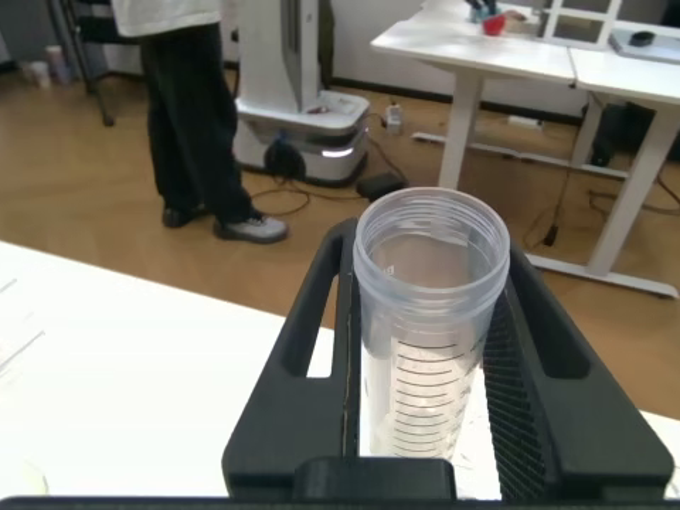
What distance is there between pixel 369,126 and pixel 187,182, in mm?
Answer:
approx. 1286 millimetres
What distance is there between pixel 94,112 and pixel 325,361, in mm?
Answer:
approx. 2773 millimetres
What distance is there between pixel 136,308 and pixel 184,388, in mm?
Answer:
approx. 120 millimetres
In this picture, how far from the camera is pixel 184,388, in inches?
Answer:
approx. 16.0 inches
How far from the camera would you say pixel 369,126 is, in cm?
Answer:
approx. 267.2 centimetres
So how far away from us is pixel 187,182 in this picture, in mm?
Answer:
approx. 1721 millimetres
